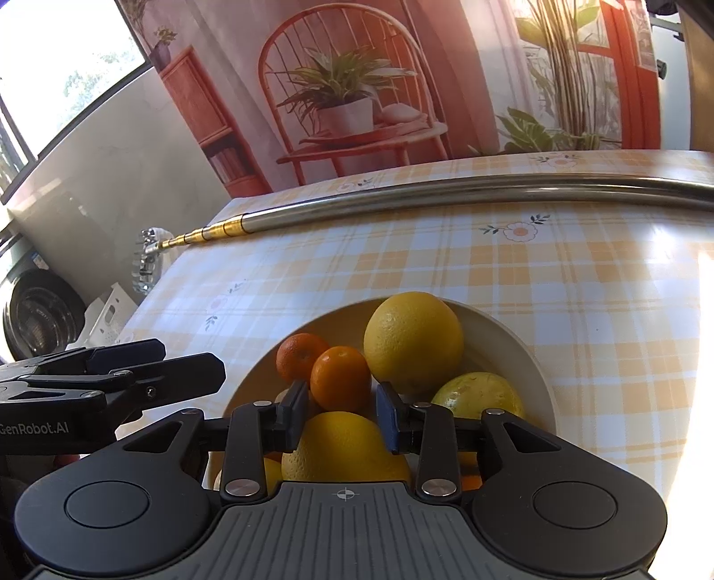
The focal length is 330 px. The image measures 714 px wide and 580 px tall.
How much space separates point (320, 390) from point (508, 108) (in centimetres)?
67.1

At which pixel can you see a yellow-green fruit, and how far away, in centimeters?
[478,395], 13.4 centimeters

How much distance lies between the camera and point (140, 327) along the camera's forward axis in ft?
1.329

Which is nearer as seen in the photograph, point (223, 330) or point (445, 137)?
point (223, 330)

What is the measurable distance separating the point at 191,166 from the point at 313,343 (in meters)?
1.210

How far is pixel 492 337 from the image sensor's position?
0.176 metres

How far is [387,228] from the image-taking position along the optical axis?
33.4 cm

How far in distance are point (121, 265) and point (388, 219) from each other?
1.313 m

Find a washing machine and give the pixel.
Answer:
(40, 312)

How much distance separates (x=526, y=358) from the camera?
154mm

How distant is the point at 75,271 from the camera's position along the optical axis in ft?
3.671

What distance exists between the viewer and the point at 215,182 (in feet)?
3.870

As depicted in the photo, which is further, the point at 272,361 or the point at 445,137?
the point at 445,137

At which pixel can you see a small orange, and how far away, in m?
[340,378], 0.176 m

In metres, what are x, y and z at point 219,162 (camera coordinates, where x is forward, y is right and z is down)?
(0.918, -0.382, -0.466)

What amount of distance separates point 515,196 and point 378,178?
0.692 ft

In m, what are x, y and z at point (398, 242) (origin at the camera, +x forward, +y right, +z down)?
(0.310, 0.053, -0.066)

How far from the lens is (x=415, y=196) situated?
32.4 centimetres

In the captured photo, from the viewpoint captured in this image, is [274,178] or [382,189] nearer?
[382,189]

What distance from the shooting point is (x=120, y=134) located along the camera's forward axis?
92.8 centimetres

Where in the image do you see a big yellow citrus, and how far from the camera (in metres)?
[413,341], 0.161 metres

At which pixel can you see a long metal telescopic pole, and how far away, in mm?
[446,194], 309 mm
